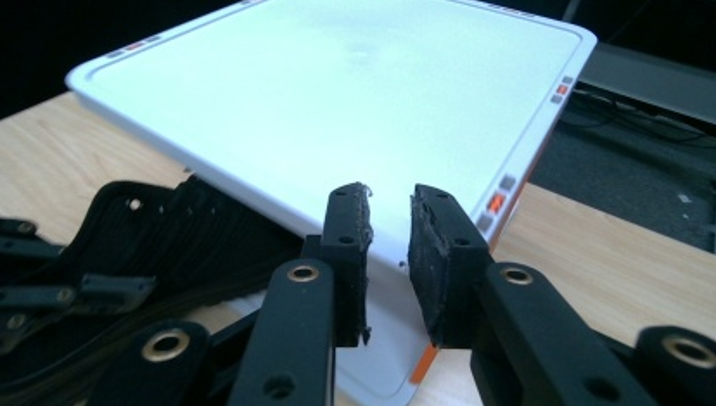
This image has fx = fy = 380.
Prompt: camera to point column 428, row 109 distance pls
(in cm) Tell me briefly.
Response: Measured from the camera, point column 428, row 109 is 20.1 cm away.

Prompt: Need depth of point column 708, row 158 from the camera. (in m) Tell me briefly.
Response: Point column 708, row 158 lies at roughly 1.517 m from the camera.

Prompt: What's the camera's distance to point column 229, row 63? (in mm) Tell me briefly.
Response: From the viewpoint of this photo, point column 229, row 63 is 233 mm away.

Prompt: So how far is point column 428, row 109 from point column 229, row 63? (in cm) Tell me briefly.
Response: Point column 428, row 109 and point column 229, row 63 sit about 12.7 cm from each other.

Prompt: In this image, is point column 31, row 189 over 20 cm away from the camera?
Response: Yes

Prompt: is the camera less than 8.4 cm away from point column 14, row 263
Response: No

